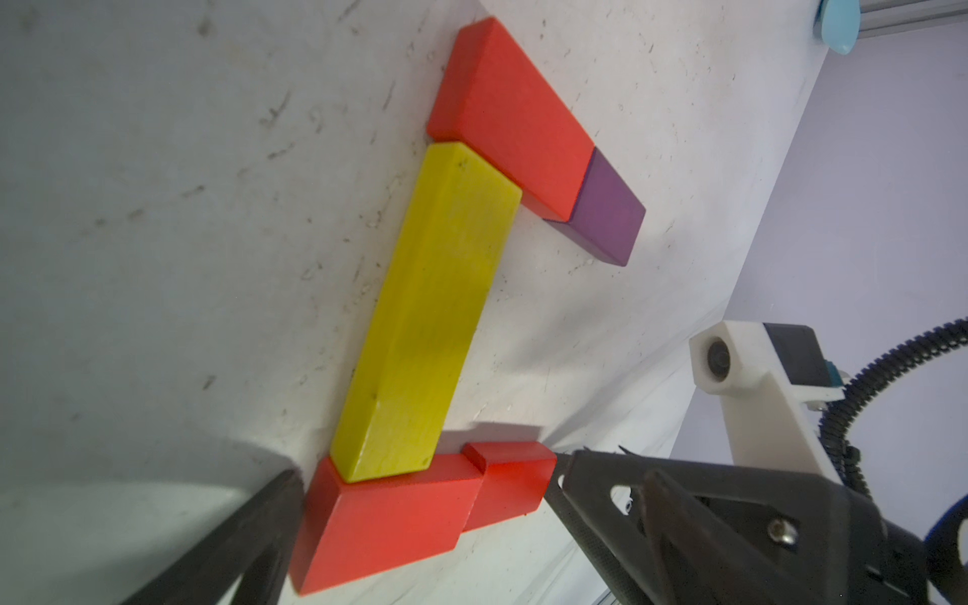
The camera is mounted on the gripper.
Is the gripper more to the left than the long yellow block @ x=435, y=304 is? No
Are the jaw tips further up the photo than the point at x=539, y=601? Yes.
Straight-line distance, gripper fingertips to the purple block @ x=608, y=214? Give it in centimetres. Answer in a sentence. The purple block @ x=608, y=214 is located 11.1 cm from the end effector's fingertips.
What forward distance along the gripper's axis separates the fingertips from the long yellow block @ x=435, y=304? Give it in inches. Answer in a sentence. The fingertips would draw even with the long yellow block @ x=435, y=304 after a forward move of 0.8 in.
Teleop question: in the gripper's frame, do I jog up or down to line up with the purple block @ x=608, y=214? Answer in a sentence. To aim directly at the purple block @ x=608, y=214, the end effector must shift, in its own frame, up.
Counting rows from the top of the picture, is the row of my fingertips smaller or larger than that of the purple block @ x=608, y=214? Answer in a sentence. The row number is larger for the fingertips.
